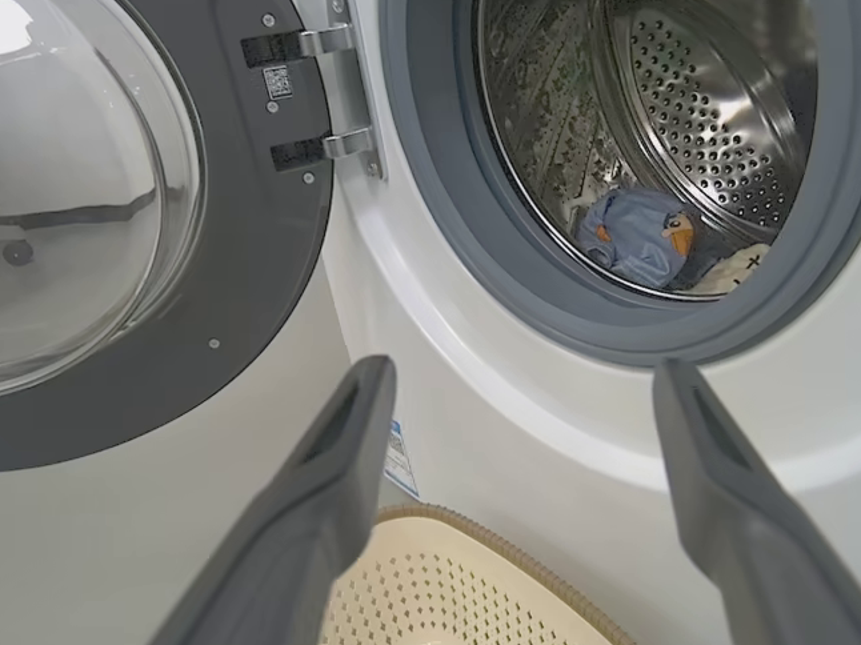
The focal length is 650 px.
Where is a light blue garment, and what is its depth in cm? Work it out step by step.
Position in the image: (633, 248)
Edges: (584, 216), (674, 246)
Size in pixels = √((674 - 584)² + (246 - 216)²) = 95 px
Actual size ≈ 8.2 cm
Distance = focal length · actual size / size in pixels = 650 · 8.2 / 95 = 56.1 cm
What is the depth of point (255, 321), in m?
0.504
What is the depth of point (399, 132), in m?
0.466
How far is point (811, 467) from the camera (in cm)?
32.1
